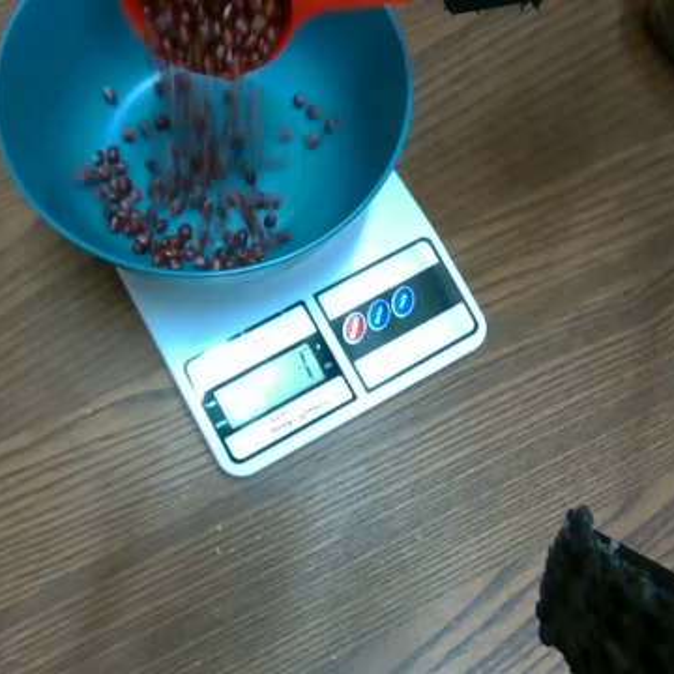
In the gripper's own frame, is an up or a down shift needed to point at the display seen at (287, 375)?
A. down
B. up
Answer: A
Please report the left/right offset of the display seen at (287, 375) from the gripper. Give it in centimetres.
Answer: Right 1.0 cm.
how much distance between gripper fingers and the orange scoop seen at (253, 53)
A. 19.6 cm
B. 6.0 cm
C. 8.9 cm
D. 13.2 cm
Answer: A
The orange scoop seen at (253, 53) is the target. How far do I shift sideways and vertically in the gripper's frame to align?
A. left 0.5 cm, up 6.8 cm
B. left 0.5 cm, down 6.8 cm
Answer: A
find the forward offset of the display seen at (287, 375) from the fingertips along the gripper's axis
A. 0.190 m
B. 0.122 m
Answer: A
